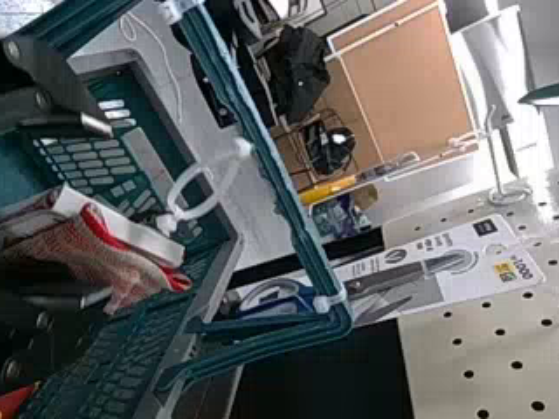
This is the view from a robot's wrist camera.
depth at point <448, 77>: 300.4 cm
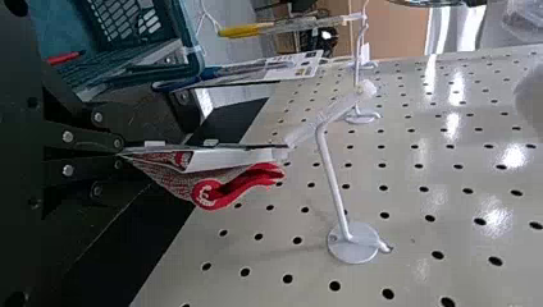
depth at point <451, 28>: 342.3 cm
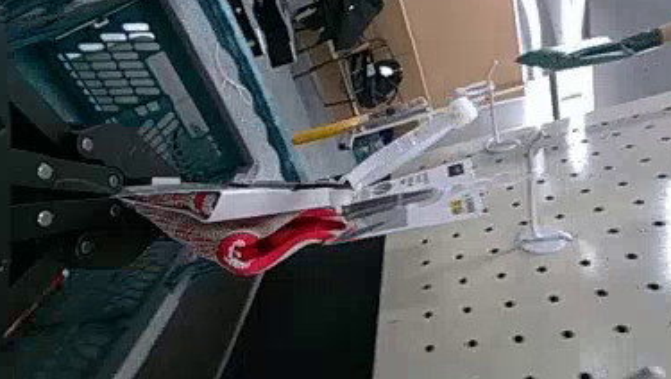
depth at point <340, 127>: 45.2 cm
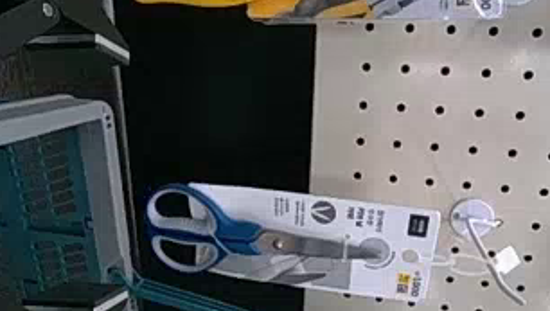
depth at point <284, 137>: 35.7 cm
